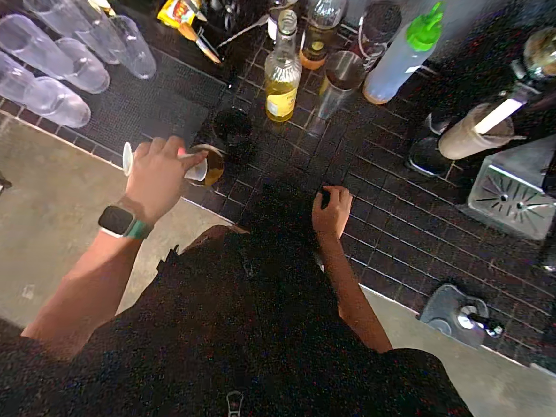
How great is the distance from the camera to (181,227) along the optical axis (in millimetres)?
1441

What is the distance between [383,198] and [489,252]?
0.39 m

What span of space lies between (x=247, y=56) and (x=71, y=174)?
163.5 centimetres

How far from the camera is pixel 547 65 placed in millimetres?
417

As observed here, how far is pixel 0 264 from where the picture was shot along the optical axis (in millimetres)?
1475

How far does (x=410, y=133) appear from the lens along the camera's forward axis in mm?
653

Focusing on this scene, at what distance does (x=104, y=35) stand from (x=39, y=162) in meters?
1.45

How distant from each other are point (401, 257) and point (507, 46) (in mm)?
505

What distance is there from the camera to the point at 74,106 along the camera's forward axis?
563 millimetres

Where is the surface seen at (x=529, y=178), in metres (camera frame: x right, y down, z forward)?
(0.634, -0.075, 0.599)

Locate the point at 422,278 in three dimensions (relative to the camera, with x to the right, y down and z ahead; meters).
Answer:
(0.370, 0.179, 0.610)

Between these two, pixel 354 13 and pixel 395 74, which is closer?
pixel 354 13

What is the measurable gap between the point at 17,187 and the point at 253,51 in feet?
5.83

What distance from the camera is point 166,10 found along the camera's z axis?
1.768ft

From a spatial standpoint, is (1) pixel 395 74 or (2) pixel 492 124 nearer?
(2) pixel 492 124

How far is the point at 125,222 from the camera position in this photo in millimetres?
317

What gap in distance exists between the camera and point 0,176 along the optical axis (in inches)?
56.44

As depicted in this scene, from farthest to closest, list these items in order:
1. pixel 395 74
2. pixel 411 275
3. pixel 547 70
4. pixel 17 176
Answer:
pixel 17 176
pixel 411 275
pixel 395 74
pixel 547 70

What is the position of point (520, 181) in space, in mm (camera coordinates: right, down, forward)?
(628, -69, 617)

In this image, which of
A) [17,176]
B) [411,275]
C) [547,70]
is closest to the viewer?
[547,70]

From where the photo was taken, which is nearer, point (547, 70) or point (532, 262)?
point (547, 70)

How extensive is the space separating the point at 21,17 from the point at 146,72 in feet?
0.81

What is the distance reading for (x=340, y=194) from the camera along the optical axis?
0.58 metres
